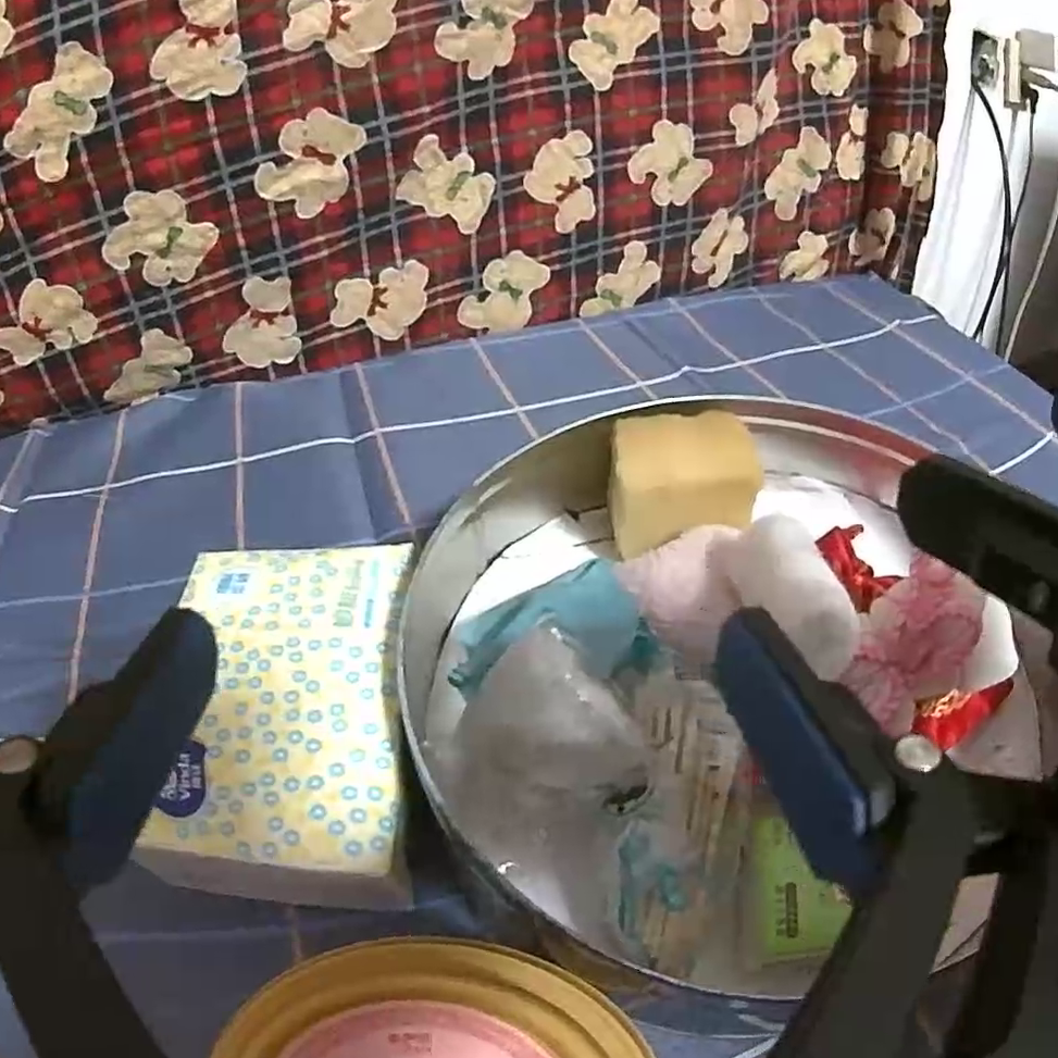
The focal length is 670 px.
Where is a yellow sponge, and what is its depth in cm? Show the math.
Location: (679, 471)
Endpoints: (668, 414), (693, 527)
Span in the image = sqrt((693 - 668)**2 + (527 - 414)**2) = 116 px
Real span ~ 5.1 cm
Distance = focal length * real span / span in the image = 670 * 5.1 / 116 = 29.5 cm
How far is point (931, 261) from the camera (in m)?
0.642
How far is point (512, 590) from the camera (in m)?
0.284
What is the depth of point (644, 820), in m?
0.163
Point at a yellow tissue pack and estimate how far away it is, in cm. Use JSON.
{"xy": [279, 800], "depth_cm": 16.4}
